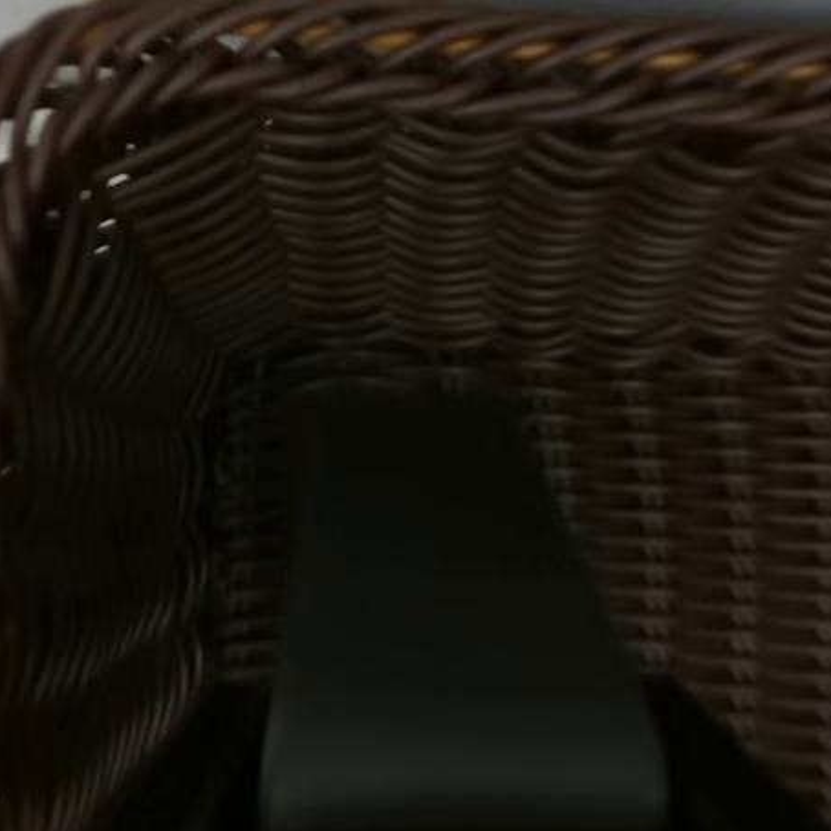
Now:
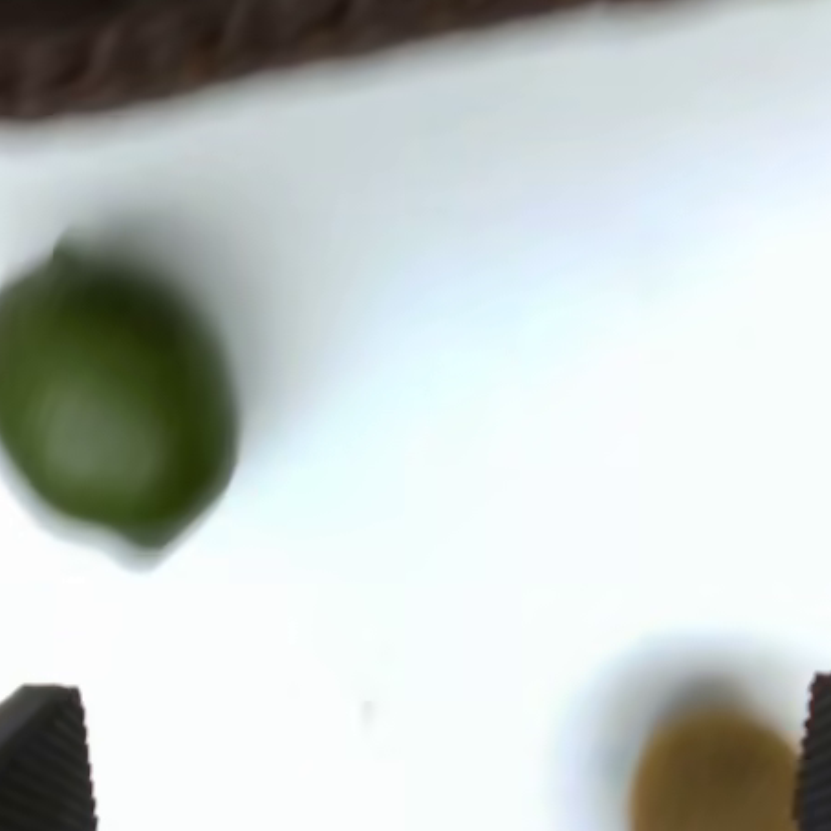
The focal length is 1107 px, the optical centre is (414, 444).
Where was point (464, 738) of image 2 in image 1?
out of view
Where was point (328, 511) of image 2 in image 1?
out of view
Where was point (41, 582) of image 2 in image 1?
out of view
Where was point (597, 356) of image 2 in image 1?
out of view
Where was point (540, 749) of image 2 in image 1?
out of view
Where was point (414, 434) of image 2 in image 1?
out of view
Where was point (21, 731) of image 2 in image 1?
on the gripper
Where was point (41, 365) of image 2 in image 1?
out of view
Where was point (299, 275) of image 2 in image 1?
out of view
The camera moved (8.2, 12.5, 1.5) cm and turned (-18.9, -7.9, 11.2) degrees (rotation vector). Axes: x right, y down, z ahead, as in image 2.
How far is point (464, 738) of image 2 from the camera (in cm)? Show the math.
Match in image 1: out of view, so can't triangulate
Depth: about 33.9 cm
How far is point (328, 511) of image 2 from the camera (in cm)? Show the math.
Match in image 1: out of view, so can't triangulate
Depth: about 31.5 cm
